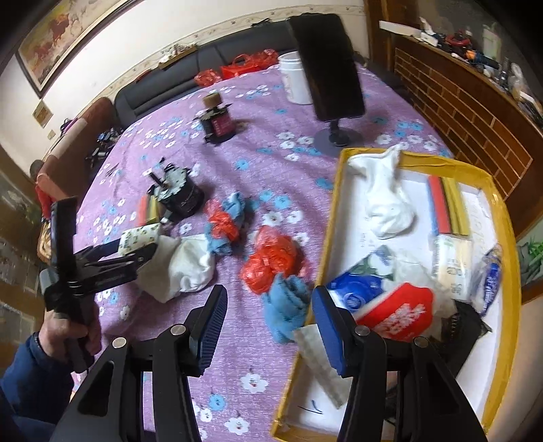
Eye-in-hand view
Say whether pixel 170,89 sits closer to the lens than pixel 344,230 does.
no
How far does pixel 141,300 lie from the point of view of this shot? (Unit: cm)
24.7 centimetres
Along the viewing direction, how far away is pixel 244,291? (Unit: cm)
22.3 centimetres
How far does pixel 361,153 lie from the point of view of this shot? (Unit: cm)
22.5 centimetres
